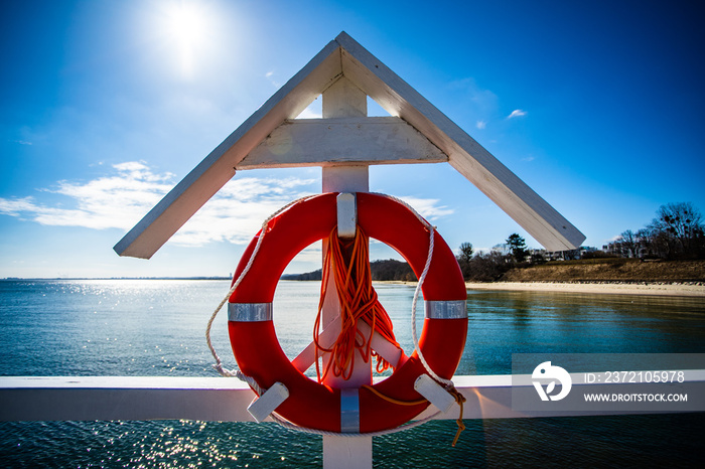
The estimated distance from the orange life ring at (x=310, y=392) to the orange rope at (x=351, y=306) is 29 cm.
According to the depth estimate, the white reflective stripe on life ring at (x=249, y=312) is 132 cm from the camera.
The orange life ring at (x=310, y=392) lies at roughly 132 cm from the camera.
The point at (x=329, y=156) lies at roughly 145 cm from the camera.
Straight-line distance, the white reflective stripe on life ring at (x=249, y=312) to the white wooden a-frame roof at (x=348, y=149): 62 cm.
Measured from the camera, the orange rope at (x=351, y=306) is 139 cm away.
